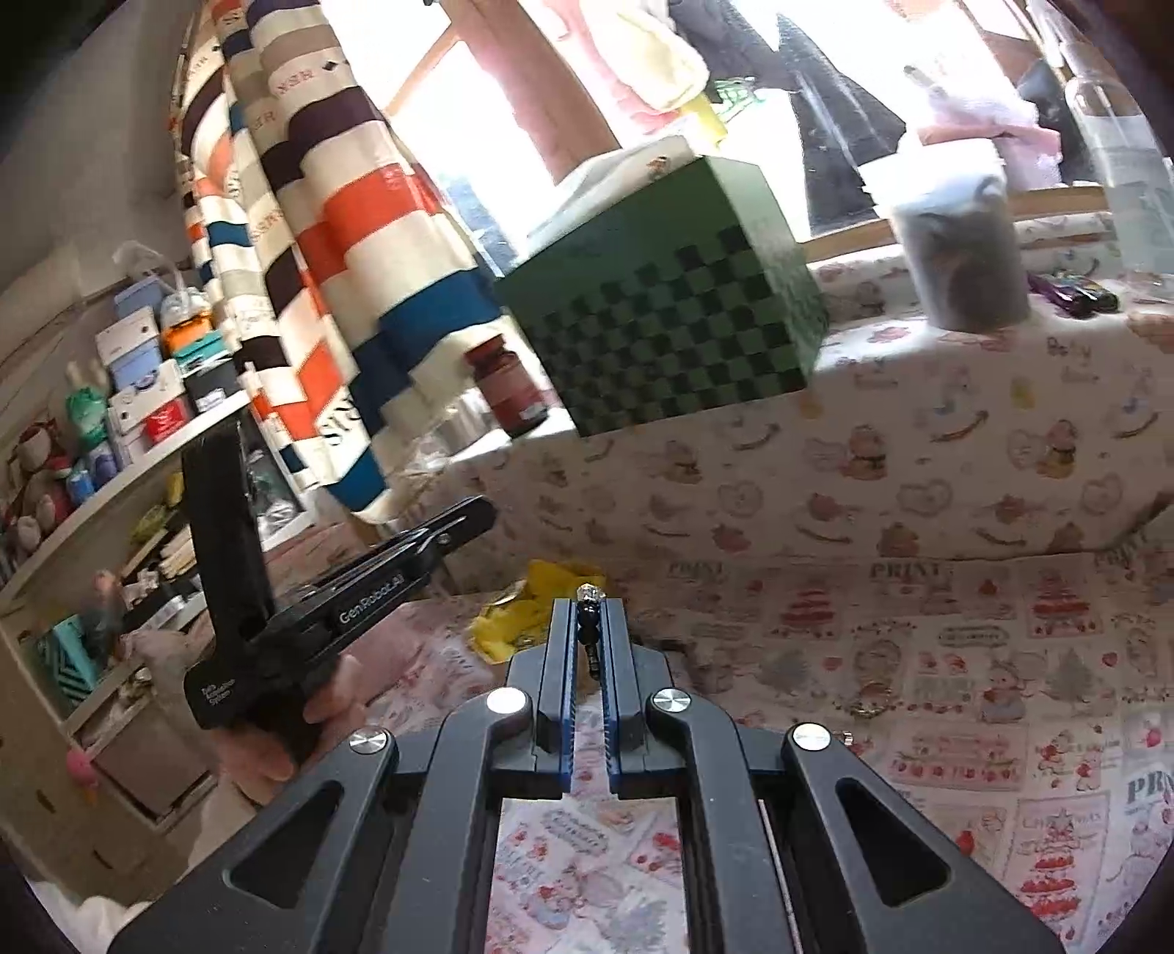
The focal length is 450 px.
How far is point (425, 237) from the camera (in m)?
0.361
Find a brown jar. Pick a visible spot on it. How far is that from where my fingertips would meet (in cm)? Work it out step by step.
Where the fingertips would meet: at (590, 619), depth ≈ 12.9 cm
Brown jar: at (503, 379), depth ≈ 42.7 cm
Forward = object depth − fingertip depth = 42.7 − 12.9 = 29.8 cm
Right of the fingertips ≈ -8.3 cm
Down from the fingertips ≈ -15.0 cm
Distance = √(forward² + right² + down²) = √(29.8² + (-8.3)² + (-15.0)²) = 34.4 cm
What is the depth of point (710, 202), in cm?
18.0
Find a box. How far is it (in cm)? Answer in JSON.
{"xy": [679, 303], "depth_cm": 22.5}
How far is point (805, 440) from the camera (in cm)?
25.3
